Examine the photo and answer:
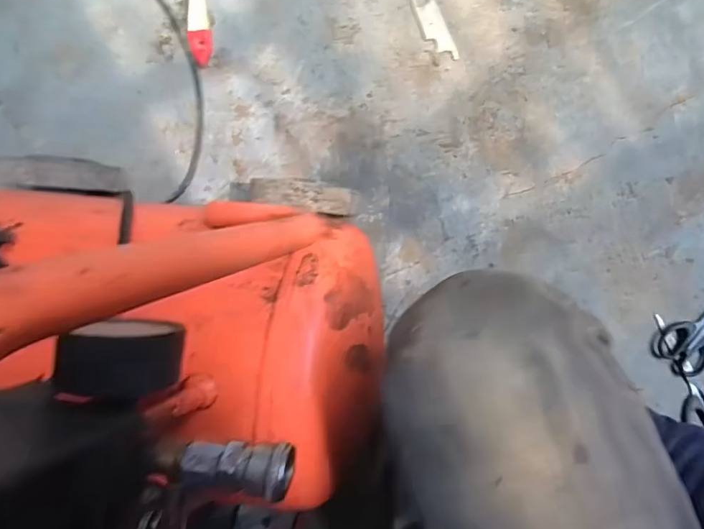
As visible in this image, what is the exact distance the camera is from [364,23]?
1.848 ft

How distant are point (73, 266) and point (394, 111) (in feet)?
1.597

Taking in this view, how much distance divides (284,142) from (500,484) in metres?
0.486

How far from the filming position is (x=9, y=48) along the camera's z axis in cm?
64.3

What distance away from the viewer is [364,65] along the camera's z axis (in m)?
0.566

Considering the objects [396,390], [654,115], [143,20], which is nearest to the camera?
[396,390]

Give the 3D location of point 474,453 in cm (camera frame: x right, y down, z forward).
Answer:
(5.2, 7.8, 19.6)

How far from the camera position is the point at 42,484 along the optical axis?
6.93 inches

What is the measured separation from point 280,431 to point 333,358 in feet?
0.176

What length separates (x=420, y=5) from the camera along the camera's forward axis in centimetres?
55.0

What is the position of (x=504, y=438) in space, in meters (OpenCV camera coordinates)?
(0.064, 0.071, 0.191)

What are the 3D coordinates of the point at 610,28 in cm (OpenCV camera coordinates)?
(31.6, -28.9, 50.9)

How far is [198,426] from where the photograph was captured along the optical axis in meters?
0.317

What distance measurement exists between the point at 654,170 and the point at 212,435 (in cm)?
53.5

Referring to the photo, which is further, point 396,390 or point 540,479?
point 396,390

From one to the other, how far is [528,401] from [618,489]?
0.063 metres

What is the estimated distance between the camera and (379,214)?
57.3 centimetres

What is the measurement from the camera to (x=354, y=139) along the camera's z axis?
1.877 feet

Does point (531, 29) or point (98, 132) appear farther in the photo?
point (98, 132)

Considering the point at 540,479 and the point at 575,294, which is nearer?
the point at 540,479

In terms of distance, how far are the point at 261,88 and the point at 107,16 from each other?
212mm

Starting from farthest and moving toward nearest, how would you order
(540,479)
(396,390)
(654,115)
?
(654,115) > (396,390) > (540,479)

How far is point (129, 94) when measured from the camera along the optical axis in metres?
0.615
